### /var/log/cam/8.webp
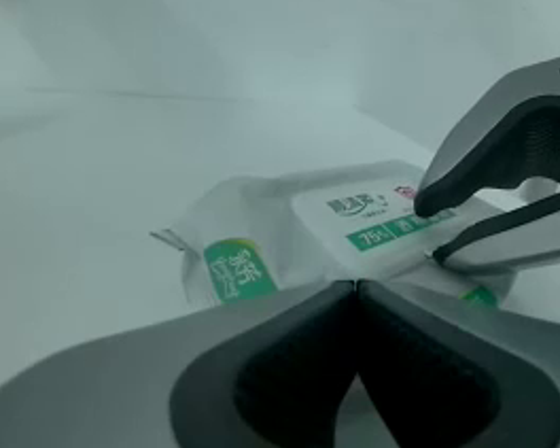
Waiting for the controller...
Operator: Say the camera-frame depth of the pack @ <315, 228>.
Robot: 146 millimeters
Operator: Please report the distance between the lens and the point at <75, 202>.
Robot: 215 millimeters
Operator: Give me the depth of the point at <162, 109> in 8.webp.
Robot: 388 millimeters
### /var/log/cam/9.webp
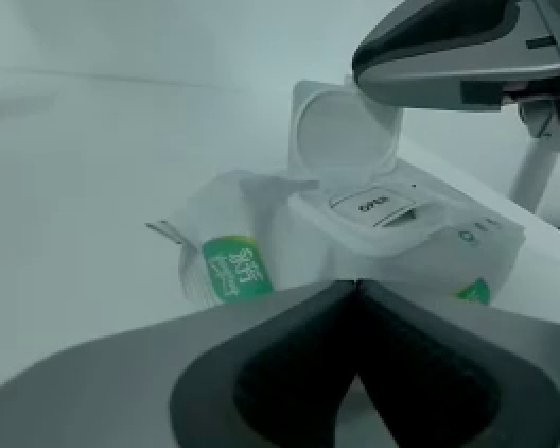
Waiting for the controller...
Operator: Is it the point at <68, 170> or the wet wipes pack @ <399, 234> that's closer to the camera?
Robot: the wet wipes pack @ <399, 234>
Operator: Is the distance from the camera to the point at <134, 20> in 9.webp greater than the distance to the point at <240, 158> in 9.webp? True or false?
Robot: true
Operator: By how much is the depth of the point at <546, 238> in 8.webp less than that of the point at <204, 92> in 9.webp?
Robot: 328 millimeters
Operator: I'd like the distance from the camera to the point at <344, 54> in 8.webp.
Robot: 490 millimeters
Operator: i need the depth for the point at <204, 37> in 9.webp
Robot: 401 millimeters
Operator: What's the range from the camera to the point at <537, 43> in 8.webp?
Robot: 682 millimeters
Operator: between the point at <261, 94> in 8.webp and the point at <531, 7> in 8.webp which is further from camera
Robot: the point at <531, 7> in 8.webp
